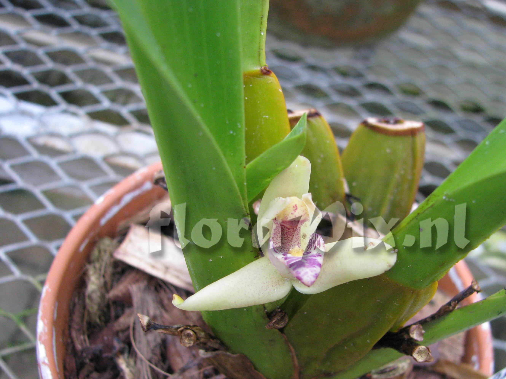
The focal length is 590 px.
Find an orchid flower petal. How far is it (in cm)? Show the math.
Pixel: (241, 289)
Edge pixels: (175, 305), (289, 280)
Apparent size = √((289 - 175)² + (305 - 280)²) = 117 px
Real size ≈ 3.6 cm
Distance = focal length × real size / apparent size = 590 × 3.6 / 117 = 18.2 cm
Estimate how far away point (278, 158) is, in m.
0.179
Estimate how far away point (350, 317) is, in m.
0.209
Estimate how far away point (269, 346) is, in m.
0.221
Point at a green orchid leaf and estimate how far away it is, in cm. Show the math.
Pixel: (275, 159)
Edge pixels: (247, 191), (305, 113)
Apparent size = √((305 - 247)² + (191 - 113)²) = 97 px
Real size ≈ 3.0 cm
Distance = focal length × real size / apparent size = 590 × 3.0 / 97 = 18.2 cm
